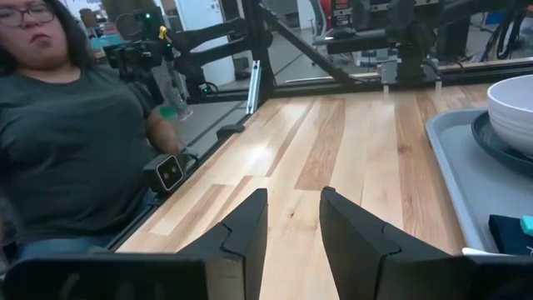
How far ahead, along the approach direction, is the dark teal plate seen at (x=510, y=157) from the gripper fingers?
Still 175 mm.
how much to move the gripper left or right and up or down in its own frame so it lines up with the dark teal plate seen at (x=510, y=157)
Go 250 mm right and 52 mm down.
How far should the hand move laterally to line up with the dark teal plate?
For the dark teal plate: 250 mm right.
